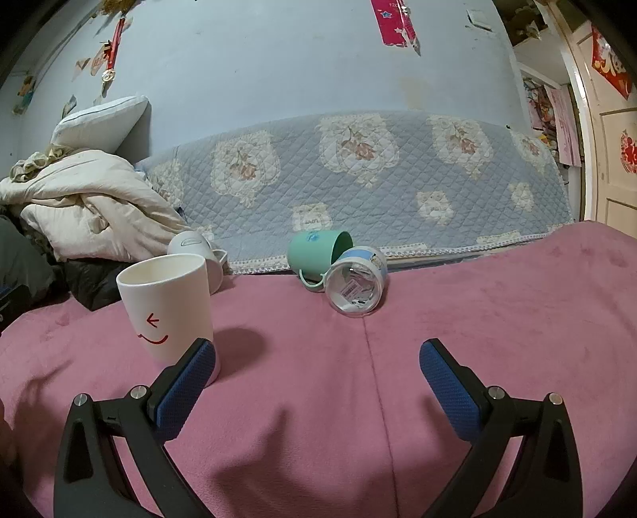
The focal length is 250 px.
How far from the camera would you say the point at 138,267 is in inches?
6.92

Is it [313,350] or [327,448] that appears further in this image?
[313,350]

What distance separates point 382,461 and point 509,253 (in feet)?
1.674

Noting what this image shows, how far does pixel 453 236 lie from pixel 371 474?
51.3cm

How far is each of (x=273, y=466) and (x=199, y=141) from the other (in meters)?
0.748

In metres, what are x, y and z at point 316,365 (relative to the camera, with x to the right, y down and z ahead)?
(-0.001, 0.094, 0.226)

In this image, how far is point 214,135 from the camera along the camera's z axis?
57.7 centimetres

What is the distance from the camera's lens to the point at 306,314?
31.7cm

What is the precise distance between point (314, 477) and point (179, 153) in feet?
2.568

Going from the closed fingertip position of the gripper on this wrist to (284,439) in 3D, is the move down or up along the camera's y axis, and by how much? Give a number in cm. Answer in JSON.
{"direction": "down", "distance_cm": 8.2}

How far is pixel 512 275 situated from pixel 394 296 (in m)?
0.216

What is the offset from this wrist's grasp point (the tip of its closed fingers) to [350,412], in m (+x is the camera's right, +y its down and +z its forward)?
(0.026, 0.081, 0.045)

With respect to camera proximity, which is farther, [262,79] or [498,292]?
[262,79]

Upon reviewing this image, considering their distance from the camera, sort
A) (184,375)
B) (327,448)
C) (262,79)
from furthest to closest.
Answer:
(262,79), (327,448), (184,375)

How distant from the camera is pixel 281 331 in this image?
0.277 meters

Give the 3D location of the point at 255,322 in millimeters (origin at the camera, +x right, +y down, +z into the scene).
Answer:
(-76, 66, 291)

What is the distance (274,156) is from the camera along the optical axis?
1.832 ft

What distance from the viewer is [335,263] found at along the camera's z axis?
1.101ft

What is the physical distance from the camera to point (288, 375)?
208 mm

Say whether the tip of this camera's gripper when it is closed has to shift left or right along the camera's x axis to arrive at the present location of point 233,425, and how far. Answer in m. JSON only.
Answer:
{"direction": "left", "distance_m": 0.063}

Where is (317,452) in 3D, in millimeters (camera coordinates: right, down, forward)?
(0, 125, 133)

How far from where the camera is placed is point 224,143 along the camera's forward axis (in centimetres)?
56.9

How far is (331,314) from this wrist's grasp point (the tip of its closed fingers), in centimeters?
19.8

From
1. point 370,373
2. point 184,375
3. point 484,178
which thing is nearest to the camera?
point 184,375

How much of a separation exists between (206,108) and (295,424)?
0.843 meters

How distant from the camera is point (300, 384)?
199mm

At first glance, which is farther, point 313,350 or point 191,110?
point 191,110
